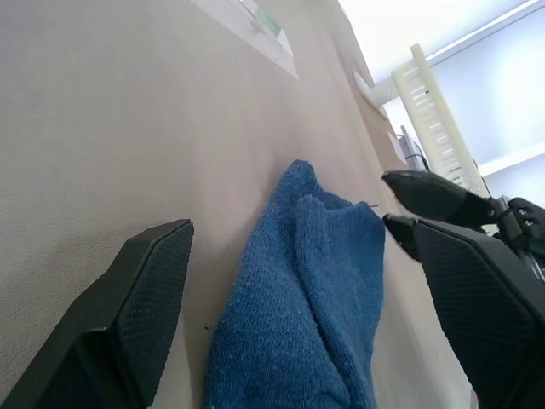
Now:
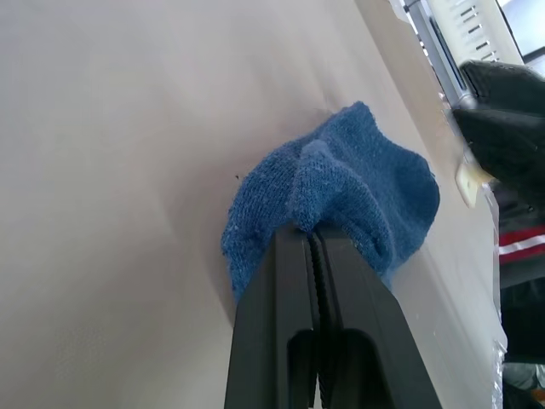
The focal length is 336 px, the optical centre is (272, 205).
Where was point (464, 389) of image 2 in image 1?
out of view
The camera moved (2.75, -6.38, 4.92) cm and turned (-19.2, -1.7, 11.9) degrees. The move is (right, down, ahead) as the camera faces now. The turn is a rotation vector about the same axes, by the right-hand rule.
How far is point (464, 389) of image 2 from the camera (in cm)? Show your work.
In image 1: out of view, so can't triangulate
Estimated depth ~ 19.2 cm
